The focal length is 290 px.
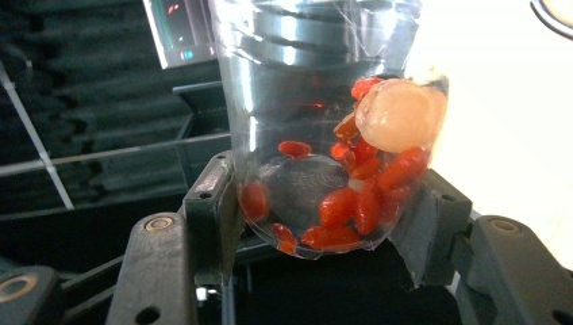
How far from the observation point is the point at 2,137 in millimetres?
1917

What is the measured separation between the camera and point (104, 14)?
5.688 feet

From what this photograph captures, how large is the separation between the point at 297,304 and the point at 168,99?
4.816 feet

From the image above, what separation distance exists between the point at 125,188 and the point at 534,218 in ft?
7.685

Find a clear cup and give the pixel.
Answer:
(325, 136)

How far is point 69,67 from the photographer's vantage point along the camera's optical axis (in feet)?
5.949

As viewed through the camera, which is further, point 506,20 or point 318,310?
point 318,310

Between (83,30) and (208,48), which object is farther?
(83,30)

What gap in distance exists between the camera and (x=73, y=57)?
1.796m

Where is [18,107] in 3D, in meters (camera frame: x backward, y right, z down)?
(-1.858, -1.712, -0.352)

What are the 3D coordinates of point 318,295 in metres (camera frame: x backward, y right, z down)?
(-1.161, 0.125, 0.527)

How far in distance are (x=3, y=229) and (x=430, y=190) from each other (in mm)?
1833

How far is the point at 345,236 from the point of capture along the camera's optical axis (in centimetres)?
7.9

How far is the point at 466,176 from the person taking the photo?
0.352m

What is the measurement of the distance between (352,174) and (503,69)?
0.291 metres

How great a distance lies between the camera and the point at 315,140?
73 millimetres

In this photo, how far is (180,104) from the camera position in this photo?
6.270 ft

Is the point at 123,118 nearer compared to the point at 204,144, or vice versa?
the point at 204,144
